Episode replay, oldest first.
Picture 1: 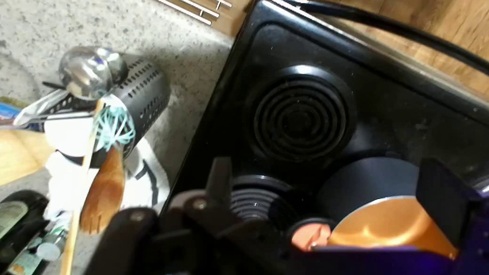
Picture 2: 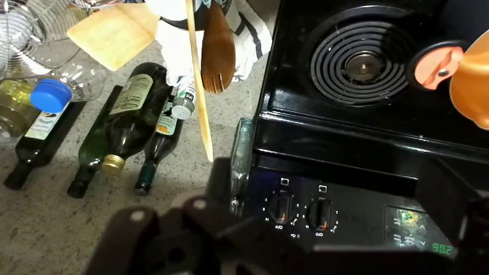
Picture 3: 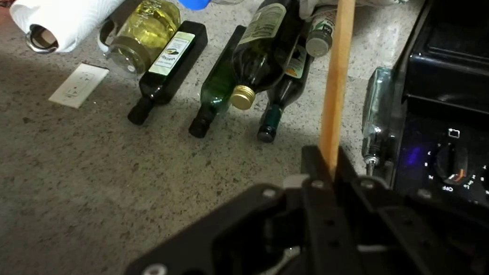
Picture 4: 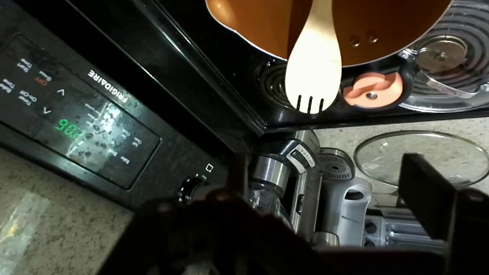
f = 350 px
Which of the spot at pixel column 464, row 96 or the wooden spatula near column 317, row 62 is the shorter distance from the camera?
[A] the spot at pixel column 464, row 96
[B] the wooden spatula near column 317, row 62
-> B
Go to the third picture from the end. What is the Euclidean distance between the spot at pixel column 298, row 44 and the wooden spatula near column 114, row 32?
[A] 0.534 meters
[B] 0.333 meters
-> B
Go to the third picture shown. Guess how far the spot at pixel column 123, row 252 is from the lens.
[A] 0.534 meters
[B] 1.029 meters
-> A
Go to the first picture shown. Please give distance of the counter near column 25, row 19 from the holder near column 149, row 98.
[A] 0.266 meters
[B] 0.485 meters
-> A
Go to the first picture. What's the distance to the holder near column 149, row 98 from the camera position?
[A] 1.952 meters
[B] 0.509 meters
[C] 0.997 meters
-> B
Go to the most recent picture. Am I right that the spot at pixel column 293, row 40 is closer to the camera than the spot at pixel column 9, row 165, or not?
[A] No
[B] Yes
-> B
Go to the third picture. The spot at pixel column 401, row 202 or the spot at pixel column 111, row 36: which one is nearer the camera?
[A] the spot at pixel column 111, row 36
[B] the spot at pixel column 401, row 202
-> B
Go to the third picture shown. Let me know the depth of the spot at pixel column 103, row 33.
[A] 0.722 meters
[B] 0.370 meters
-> A
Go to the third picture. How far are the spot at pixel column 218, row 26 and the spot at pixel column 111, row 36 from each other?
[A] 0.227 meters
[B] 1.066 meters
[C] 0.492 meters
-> A
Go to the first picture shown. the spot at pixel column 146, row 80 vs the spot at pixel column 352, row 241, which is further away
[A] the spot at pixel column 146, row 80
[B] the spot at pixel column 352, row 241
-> B
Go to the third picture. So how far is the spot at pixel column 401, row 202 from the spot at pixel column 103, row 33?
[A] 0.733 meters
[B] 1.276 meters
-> A
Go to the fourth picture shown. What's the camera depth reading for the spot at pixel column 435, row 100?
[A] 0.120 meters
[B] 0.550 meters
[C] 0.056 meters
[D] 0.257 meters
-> B
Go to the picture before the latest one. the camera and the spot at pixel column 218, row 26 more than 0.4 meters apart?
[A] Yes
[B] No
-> A
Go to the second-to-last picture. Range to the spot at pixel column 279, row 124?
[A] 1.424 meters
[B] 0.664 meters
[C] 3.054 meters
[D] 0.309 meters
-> B
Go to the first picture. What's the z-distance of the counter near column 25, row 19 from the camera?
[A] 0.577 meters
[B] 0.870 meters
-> A
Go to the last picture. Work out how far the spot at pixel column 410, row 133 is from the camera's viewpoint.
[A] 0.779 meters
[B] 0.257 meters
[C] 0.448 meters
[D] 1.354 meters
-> A
